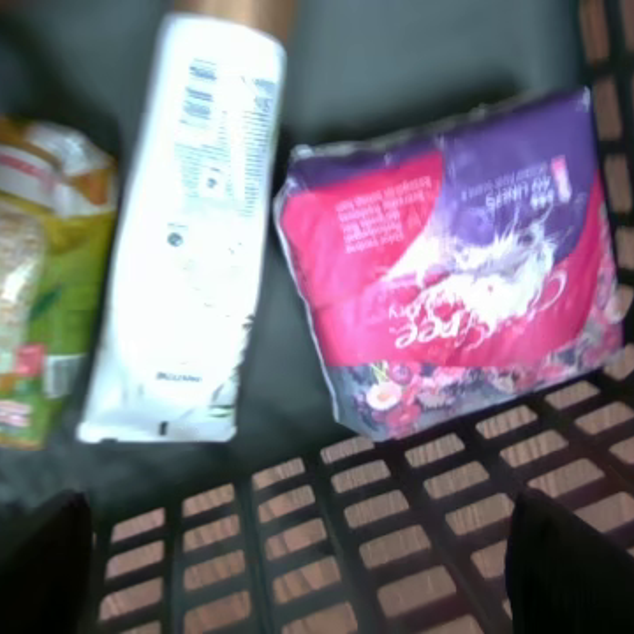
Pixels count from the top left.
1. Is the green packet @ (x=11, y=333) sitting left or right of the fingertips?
Left
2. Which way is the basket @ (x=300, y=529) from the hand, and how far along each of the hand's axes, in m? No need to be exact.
0.00 m to the right, 0.11 m down and 0.11 m forward
